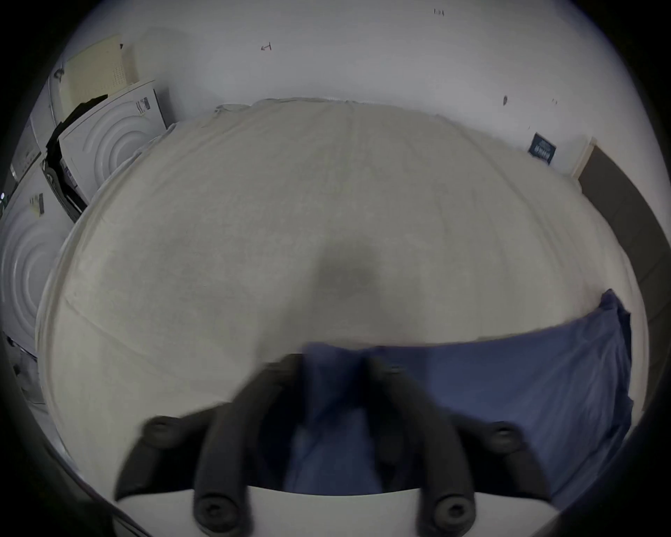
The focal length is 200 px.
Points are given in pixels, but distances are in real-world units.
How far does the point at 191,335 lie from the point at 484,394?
212 millimetres

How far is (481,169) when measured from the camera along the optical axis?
10.22 inches

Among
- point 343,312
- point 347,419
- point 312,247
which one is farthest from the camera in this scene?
point 312,247

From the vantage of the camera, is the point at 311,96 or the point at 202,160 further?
the point at 311,96

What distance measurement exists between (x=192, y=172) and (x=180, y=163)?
89mm

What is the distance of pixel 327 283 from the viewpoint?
137mm

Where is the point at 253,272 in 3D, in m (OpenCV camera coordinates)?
(-0.061, 0.002, 0.141)

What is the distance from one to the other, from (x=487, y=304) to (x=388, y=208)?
0.122m

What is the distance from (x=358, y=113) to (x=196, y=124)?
54.9 centimetres

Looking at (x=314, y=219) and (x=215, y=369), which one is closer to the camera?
(x=215, y=369)

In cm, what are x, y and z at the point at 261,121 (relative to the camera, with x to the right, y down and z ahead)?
(-17.3, -34.3, 35.9)

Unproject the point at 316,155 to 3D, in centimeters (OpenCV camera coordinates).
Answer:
(-2.6, -15.2, 23.7)

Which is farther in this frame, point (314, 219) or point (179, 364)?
point (314, 219)

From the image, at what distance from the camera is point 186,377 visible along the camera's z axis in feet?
0.320

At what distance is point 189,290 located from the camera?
0.132 m

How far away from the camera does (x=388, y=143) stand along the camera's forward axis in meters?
0.273

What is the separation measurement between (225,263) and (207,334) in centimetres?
5.9

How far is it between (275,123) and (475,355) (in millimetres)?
501

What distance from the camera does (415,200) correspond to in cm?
18.7

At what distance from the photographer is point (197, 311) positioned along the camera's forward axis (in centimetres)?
12.3

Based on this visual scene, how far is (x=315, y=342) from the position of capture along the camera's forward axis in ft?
0.379

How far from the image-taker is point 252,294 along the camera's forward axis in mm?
132

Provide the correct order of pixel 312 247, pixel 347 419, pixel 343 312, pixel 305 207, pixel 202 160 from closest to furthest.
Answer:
pixel 347 419 < pixel 343 312 < pixel 312 247 < pixel 305 207 < pixel 202 160
